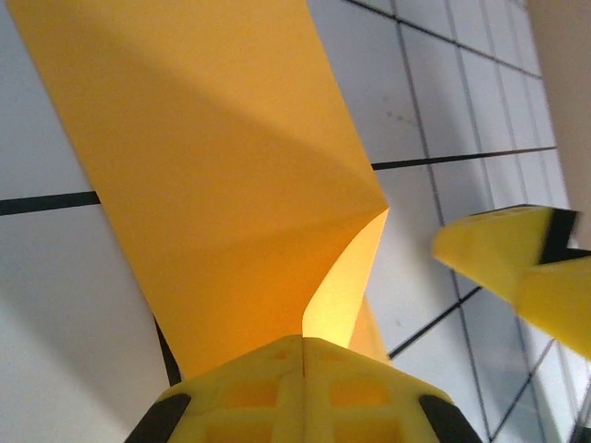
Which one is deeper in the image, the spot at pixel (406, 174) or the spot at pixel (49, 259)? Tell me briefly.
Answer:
The spot at pixel (406, 174), by depth.
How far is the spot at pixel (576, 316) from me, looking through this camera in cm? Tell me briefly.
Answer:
Roughly 11 centimeters.
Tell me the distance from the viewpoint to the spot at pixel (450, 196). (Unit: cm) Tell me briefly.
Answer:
Roughly 26 centimeters.
